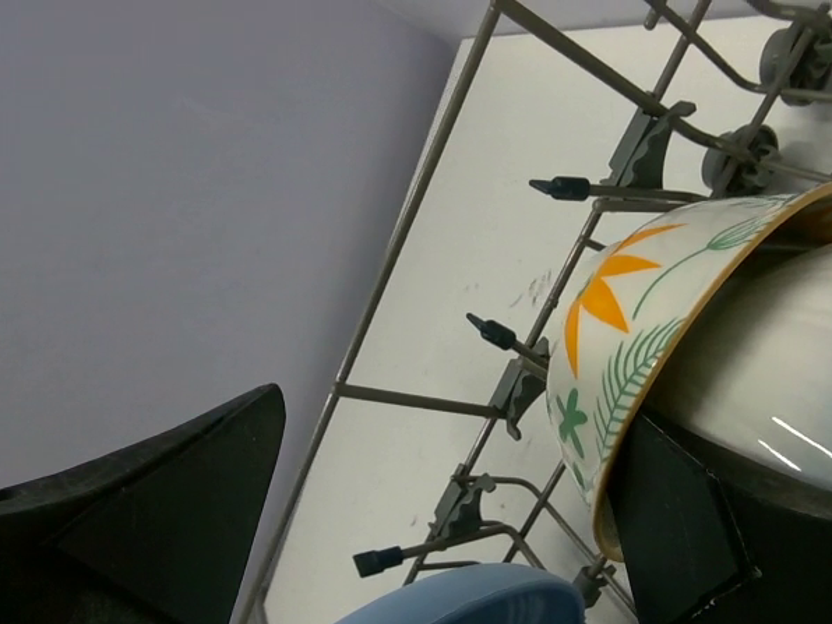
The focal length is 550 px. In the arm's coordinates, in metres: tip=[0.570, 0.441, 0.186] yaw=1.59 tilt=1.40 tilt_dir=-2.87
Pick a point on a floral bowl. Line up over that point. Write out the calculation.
Floral bowl: at (627, 335)
Where the gripper would land: (738, 454)
Offset right in the picture: about 0.056 m, ignoring height (the point only appears left of the landing spot because of the viewpoint)
Offset up in the picture: about 0.003 m
Picture right, in the arm's axes = (cos(yaw), sin(yaw)) = (cos(1.59), sin(1.59)) = (-0.019, 1.000)
Picture up, in the arm's axes = (-sin(yaw), cos(yaw)) = (-1.000, -0.019)
Move = offset right * picture right + offset up * picture up = 0.056 * (-0.019, 1.000) + 0.003 * (-1.000, -0.019) = (-0.004, 0.056) m
Goal = tip + move = (0.570, 0.441) + (-0.004, 0.056) = (0.566, 0.497) m
Length of the move = sqrt((-0.004)^2 + 0.056^2) = 0.056 m
Lined up before moving (within 0.02 m)? 0.056 >= 0.02, so no
